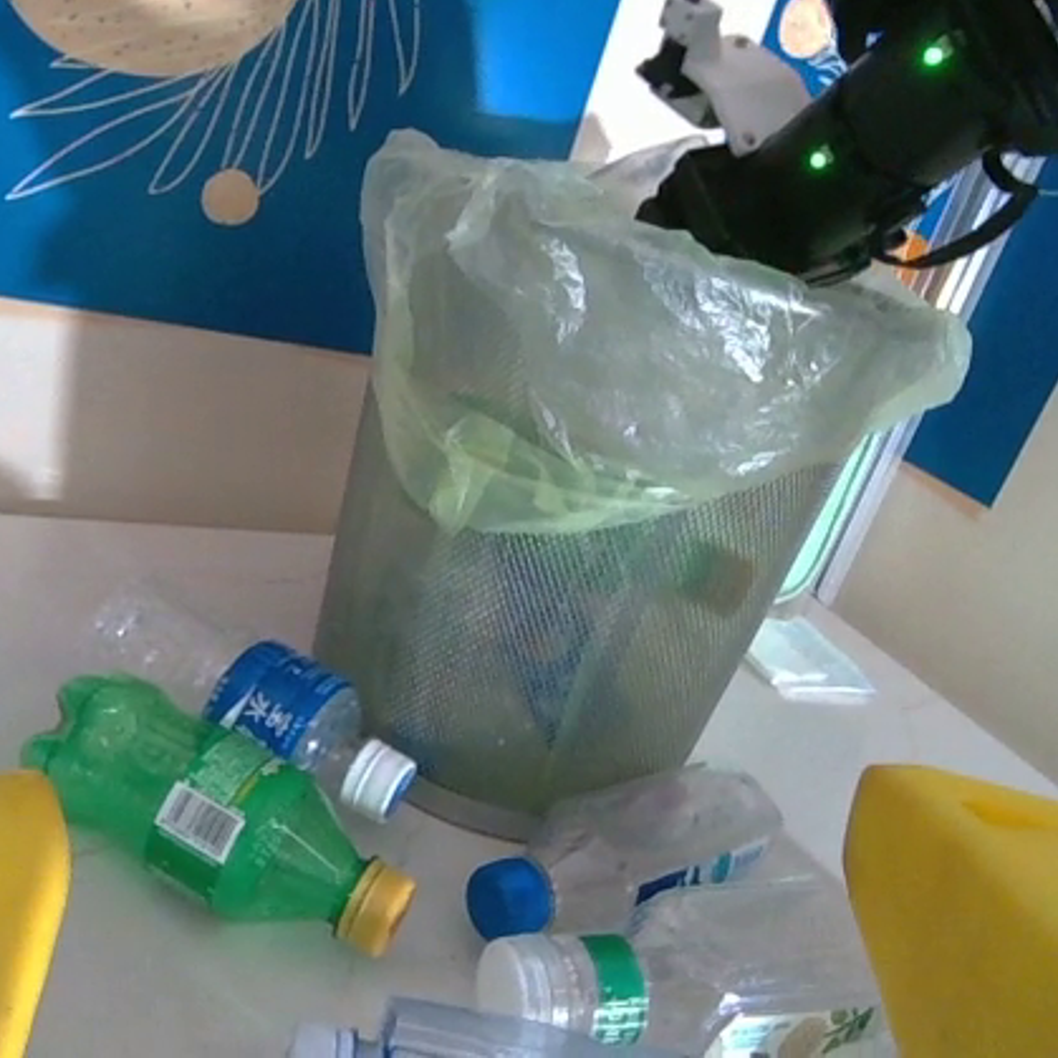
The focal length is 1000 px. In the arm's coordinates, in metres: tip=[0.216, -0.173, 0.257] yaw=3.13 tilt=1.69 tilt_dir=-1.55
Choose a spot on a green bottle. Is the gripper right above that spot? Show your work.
Green bottle: pixel (172, 794)
Going straight down, the gripper lands: below the image
Offset right in the image ≈ -0.046 m
Offset up in the image ≈ 0.226 m
Image right, in the arm's axes = (cos(yaw), sin(yaw)) = (cos(3.13), sin(3.13)) = (-1.000, 0.012)
Image up, in the arm's axes = (-sin(yaw), cos(yaw)) = (-0.012, -1.000)
Move = offset right * image right + offset up * image up = -0.046 * (-1.000, 0.012) + 0.226 * (-0.012, -1.000) = (0.043, -0.227) m
Goal = tip + move = (0.216, -0.173) + (0.043, -0.227) = (0.259, -0.400) m
Length of the move = sqrt(0.043^2 + (-0.227)^2) = 0.231 m
Lined up (within 0.02 m)? 0.231 >= 0.02, so no
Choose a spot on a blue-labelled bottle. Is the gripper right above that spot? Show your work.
Blue-labelled bottle: pixel (281, 708)
Going straight down, the gripper lands: below the image
Offset right in the image ≈ -0.016 m
Offset up in the image ≈ 0.286 m
Image right, in the arm's axes = (cos(yaw), sin(yaw)) = (cos(3.13), sin(3.13)) = (-1.000, 0.012)
Image up, in the arm's axes = (-sin(yaw), cos(yaw)) = (-0.012, -1.000)
Move = offset right * image right + offset up * image up = -0.016 * (-1.000, 0.012) + 0.286 * (-0.012, -1.000) = (0.013, -0.286) m
Goal = tip + move = (0.216, -0.173) + (0.013, -0.286) = (0.229, -0.459) m
Length of the move = sqrt(0.013^2 + (-0.286)^2) = 0.286 m
Lined up (within 0.02 m)? 0.286 >= 0.02, so no
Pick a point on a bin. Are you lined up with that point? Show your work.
Bin: pixel (513, 655)
Going straight down, the gripper lands: below the image
Offset right in the image ≈ 0.074 m
Offset up in the image ≈ 0.305 m
Image right, in the arm's axes = (cos(yaw), sin(yaw)) = (cos(3.13), sin(3.13)) = (-1.000, 0.012)
Image up, in the arm's axes = (-sin(yaw), cos(yaw)) = (-0.012, -1.000)
Move = offset right * image right + offset up * image up = 0.074 * (-1.000, 0.012) + 0.305 * (-0.012, -1.000) = (-0.078, -0.304) m
Goal = tip + move = (0.216, -0.173) + (-0.078, -0.304) = (0.138, -0.477) m
Length of the move = sqrt((-0.078)^2 + (-0.304)^2) = 0.314 m
Lined up (within 0.02 m)? 0.314 >= 0.02, so no
